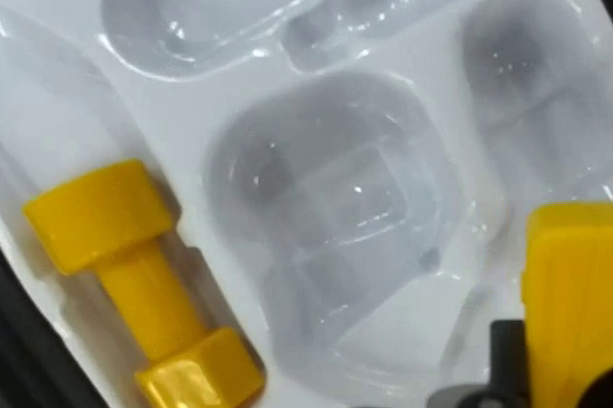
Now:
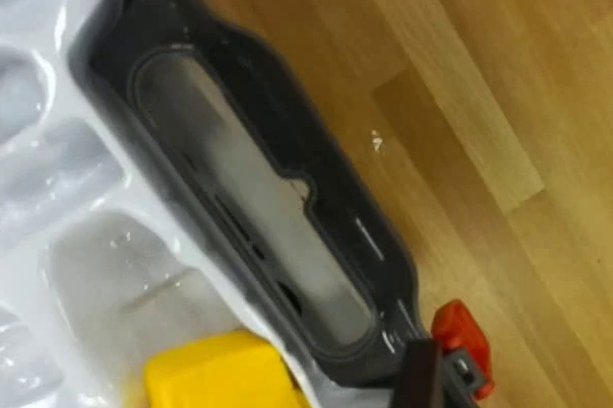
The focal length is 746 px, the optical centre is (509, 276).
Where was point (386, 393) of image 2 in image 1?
out of view
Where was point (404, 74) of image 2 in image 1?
out of view
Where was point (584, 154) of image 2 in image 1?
out of view
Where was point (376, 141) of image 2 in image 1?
out of view
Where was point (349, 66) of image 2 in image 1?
out of view
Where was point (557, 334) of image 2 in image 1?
out of view
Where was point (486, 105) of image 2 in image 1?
out of view
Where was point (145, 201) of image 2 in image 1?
out of view
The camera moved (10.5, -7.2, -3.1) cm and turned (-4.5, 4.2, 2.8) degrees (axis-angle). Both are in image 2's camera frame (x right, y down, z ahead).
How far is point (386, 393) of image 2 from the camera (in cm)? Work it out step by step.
Match in image 1: out of view, so can't triangulate
Depth by eye ≈ 26.0 cm
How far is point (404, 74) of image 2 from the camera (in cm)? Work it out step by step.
Match in image 1: out of view, so can't triangulate
Depth by eye ≈ 38.0 cm
